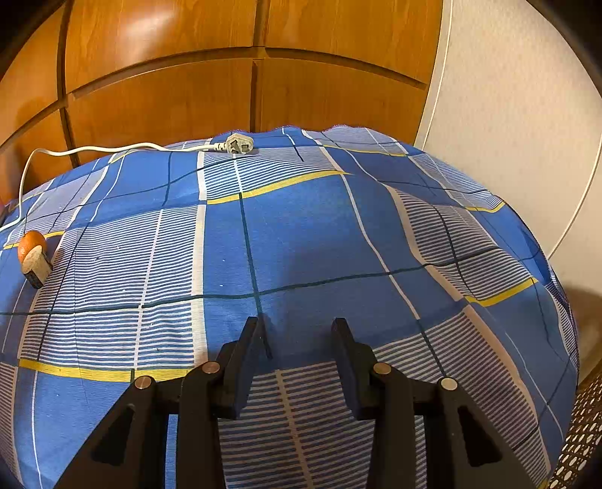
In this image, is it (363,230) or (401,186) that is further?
(401,186)

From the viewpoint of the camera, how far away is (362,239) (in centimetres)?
17.8

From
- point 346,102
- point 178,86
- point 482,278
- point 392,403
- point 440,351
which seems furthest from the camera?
point 346,102

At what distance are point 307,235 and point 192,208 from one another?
0.345 ft

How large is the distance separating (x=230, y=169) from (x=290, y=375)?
7.46 inches

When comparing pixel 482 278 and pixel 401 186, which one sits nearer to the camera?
pixel 482 278

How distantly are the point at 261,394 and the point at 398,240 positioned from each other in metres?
0.15

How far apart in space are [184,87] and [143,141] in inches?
4.67

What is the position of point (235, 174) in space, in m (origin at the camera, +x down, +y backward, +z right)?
(-0.085, -0.207, -0.059)

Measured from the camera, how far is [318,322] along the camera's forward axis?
126 millimetres

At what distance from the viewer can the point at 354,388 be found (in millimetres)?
69

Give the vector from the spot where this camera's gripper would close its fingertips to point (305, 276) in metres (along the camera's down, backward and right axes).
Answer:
(-0.028, -0.018, 0.005)

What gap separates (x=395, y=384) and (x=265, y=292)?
9.1cm

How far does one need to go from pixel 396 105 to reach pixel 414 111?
5.8cm

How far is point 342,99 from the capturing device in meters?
0.35

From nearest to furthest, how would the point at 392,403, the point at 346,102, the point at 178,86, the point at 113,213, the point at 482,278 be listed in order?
the point at 392,403 < the point at 482,278 < the point at 113,213 < the point at 178,86 < the point at 346,102

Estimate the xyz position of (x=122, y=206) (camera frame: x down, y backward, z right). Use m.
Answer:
(-0.058, -0.186, -0.180)

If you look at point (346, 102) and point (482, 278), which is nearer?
point (482, 278)

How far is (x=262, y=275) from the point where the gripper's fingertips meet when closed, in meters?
0.04

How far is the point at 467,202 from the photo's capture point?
0.896 ft

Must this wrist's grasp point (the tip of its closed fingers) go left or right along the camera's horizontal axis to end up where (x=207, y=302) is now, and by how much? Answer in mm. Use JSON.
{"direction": "left", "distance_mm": 52}

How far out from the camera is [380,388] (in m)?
0.07

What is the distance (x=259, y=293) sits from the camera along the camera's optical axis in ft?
0.44

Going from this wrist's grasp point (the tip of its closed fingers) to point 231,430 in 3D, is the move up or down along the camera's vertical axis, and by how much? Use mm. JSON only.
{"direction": "down", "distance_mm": 37}

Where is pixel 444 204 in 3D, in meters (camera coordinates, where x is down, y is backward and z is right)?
(-0.074, -0.248, 0.191)

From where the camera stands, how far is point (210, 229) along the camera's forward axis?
0.17 m

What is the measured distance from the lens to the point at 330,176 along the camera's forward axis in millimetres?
194
